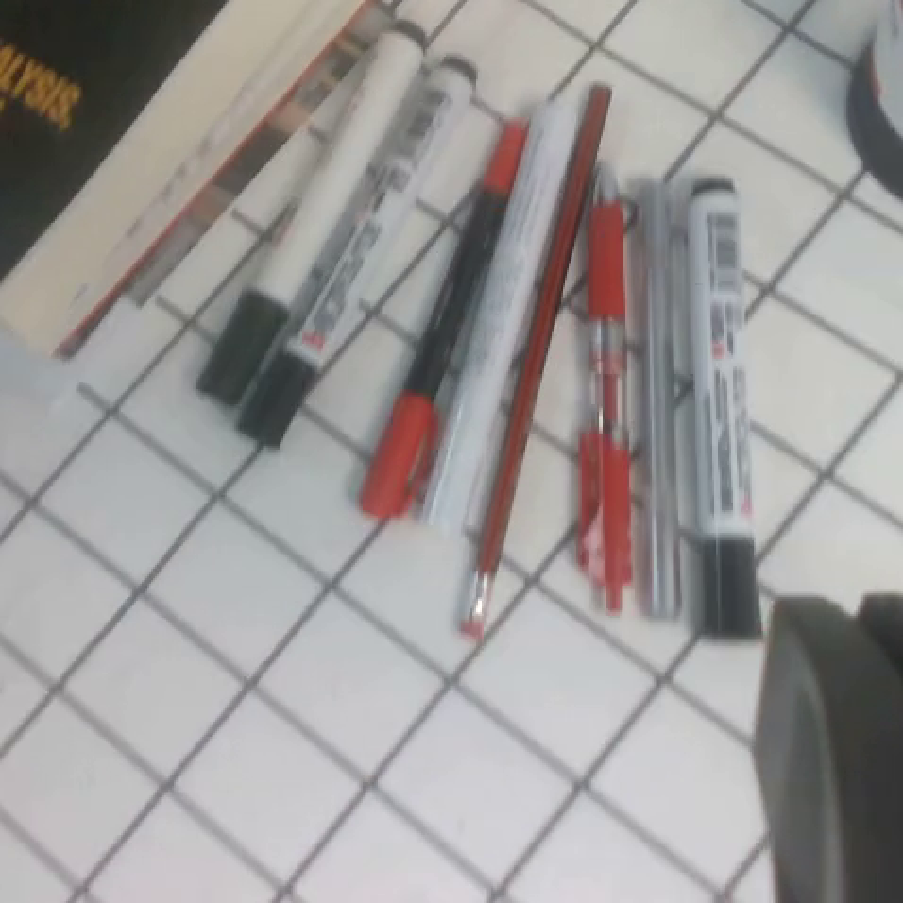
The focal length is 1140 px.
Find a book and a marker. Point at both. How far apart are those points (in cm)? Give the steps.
Book: pixel (27, 138), depth ≈ 33.1 cm
Marker: pixel (282, 388), depth ≈ 36.0 cm
Difference in the image plane ≈ 9.9 cm
Depth difference = 36.0 − 33.1 = 2.9 cm
Total distance = √(difference in the image plane² + depth difference²) = √(9.9² + 2.9²) = 10.3 cm
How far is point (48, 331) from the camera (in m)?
0.361
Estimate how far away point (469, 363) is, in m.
0.355
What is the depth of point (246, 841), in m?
0.339
